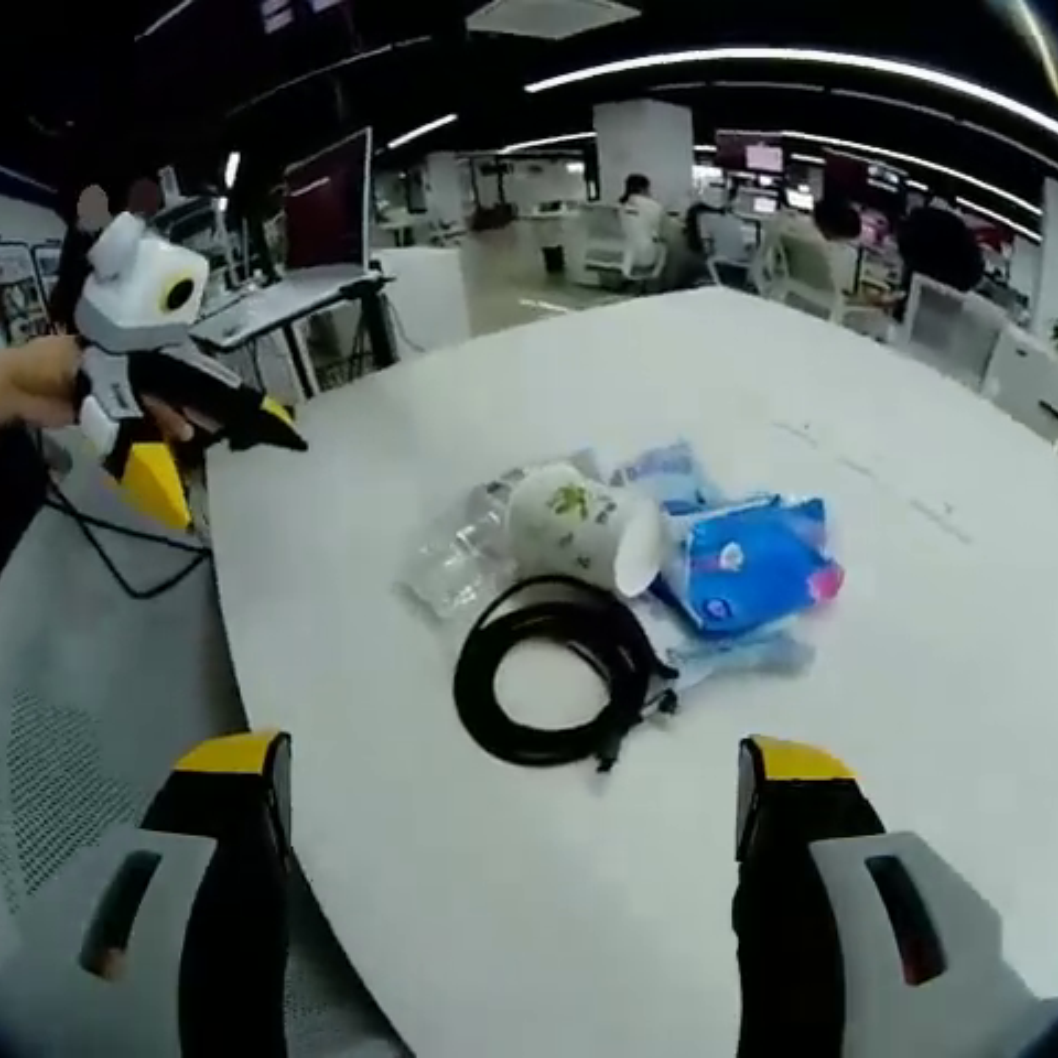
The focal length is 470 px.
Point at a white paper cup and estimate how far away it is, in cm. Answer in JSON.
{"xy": [578, 527], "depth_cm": 25.3}
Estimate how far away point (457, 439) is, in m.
0.48
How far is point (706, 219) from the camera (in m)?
2.41
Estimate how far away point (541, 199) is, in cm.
450.5
